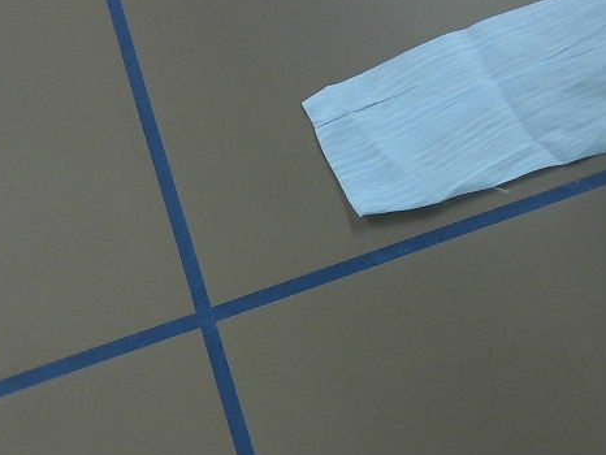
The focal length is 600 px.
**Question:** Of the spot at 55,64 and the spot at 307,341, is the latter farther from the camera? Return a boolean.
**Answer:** False

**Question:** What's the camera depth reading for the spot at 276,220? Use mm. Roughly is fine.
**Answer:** The camera is 409mm from the spot at 276,220.

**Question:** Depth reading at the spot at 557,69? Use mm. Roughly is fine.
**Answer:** Depth: 432mm.

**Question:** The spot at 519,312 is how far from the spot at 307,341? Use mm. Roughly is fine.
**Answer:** approx 138mm

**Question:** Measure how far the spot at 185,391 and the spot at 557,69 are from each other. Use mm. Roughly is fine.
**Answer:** 342mm or so.

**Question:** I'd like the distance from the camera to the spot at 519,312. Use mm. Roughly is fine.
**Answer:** 385mm, roughly.

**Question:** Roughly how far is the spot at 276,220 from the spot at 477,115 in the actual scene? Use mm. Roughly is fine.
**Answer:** It comes to 162mm.

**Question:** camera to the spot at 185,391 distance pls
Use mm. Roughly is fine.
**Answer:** 379mm.

